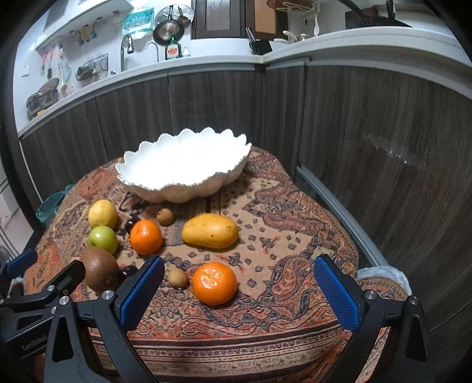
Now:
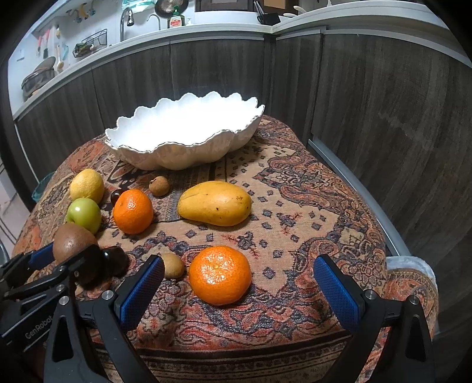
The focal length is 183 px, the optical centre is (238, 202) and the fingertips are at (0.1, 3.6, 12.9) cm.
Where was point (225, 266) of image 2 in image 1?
[217, 276]
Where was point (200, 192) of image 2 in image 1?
[199, 222]
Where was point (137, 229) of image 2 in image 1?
[149, 251]
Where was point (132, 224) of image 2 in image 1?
[146, 247]
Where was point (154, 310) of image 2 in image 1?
[164, 311]
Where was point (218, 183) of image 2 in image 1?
[213, 216]
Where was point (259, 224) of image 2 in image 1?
[245, 246]
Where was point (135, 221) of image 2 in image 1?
[149, 244]
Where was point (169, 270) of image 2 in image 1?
[176, 280]
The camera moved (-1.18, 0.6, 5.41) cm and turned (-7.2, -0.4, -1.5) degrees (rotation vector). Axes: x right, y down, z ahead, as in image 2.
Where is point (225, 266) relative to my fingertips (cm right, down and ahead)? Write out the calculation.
Match in image 1: (217, 276)
Lens distortion: too large to triangulate
Depth ~ 11.6 cm
Right of the camera ~ -0.9 cm
Down from the camera ~ 4.2 cm
Offset = (right, down, depth) - fingertips = (-0.9, 4.2, 11.6) - (0.1, 3.6, 12.9) = (-1.0, 0.6, -1.3) cm
Is that point where the fingertips would close? yes
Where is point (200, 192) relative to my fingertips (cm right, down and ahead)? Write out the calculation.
Match in image 1: (199, 222)
Lens distortion: small
Without the rotation = (199, 222) rotated by (7.2, 0.4, 1.5) degrees = (200, 198)
Parallax in y = 198 - 192 = 6 px, too small to triangulate
Depth ~ 17.5 cm
Right of the camera ~ -3.8 cm
Down from the camera ~ -1.0 cm
Offset = (right, down, depth) - fingertips = (-3.8, -1.0, 17.5) - (0.1, 3.6, 12.9) = (-3.9, -4.6, 4.6) cm
Is that point where the fingertips would close? no
